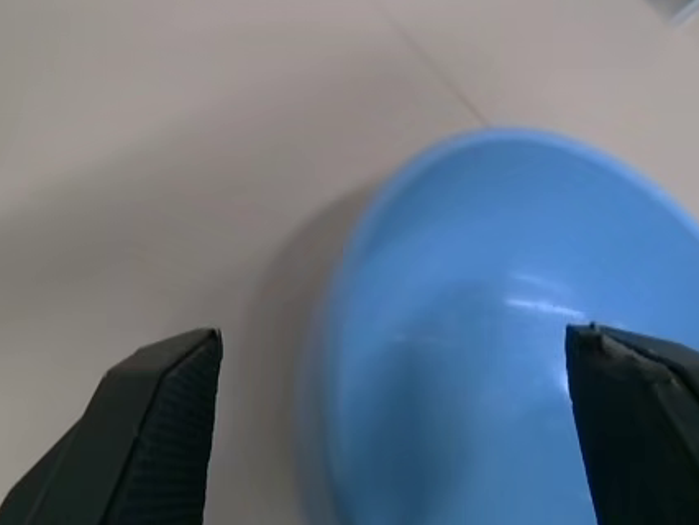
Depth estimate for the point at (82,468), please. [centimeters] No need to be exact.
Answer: 6 cm.
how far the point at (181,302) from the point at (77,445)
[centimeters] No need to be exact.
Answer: 8 cm.
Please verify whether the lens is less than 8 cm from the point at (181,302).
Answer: Nope.
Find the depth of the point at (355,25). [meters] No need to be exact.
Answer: 0.23 m.
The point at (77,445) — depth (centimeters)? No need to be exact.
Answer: 7 cm.
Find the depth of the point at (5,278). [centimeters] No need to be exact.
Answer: 13 cm.
